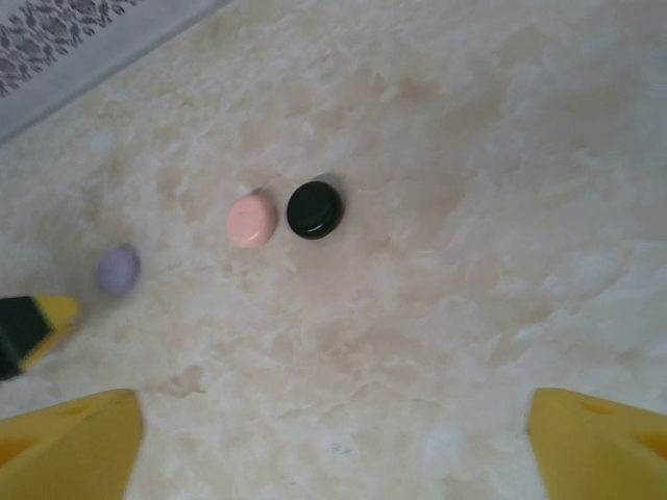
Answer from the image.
pixel [534, 177] depth from viewpoint - 27.5 centimetres.
depth reading for pixel [41, 153] - 61.1 centimetres.
lens-to-pixel [586, 410] distance - 7.7 centimetres.
closer to viewer pixel [535, 413] vs pixel [74, 251] - Pixel [535, 413].
camera-nearest of pixel [368, 36] and pixel [470, 129] - Pixel [470, 129].
3D dist pixel [41, 153] to pixel [470, 129] - 62.7 centimetres.
line length pixel [535, 413] to pixel [534, 177] - 22.1 centimetres.
pixel [368, 36]–pixel [74, 251] distance - 42.8 centimetres.
